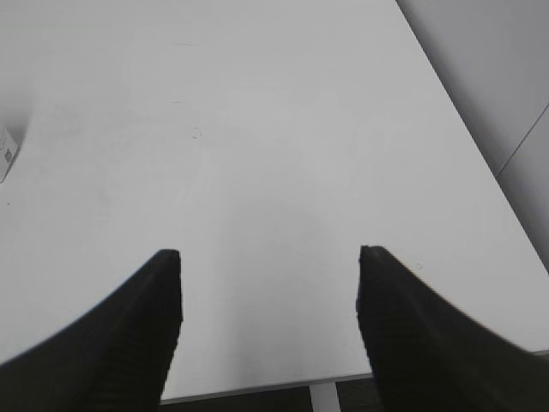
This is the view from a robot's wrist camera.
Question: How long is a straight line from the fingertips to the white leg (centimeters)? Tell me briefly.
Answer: Around 25.3 centimeters, I'd say.

